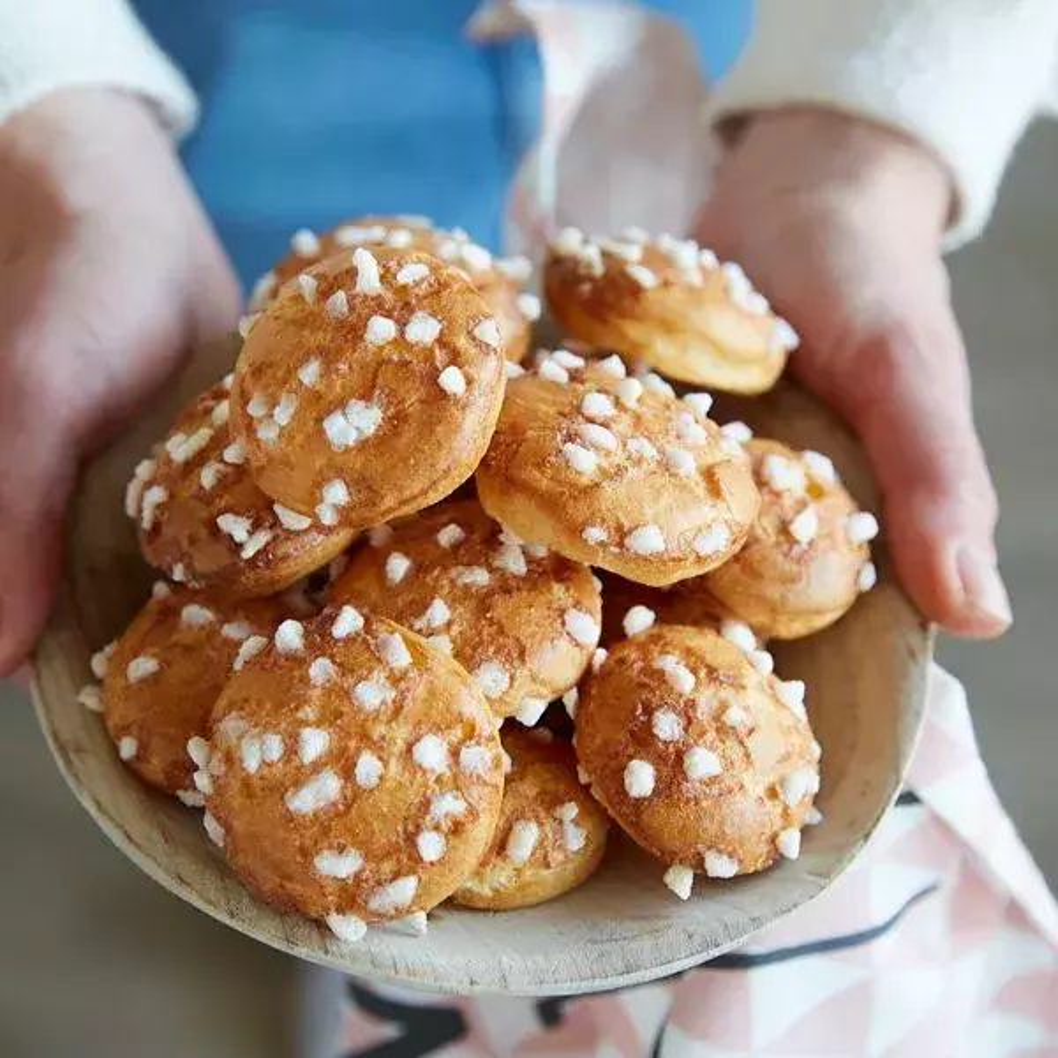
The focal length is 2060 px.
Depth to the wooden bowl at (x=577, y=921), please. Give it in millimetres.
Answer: Depth: 438 mm.
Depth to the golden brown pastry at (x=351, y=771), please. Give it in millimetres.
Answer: Depth: 428 mm.
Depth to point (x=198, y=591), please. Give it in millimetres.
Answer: Depth: 476 mm.
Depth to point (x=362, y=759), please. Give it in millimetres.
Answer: Depth: 428 mm.
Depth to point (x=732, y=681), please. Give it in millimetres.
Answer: Depth: 459 mm.
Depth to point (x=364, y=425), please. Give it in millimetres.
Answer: Depth: 439 mm.
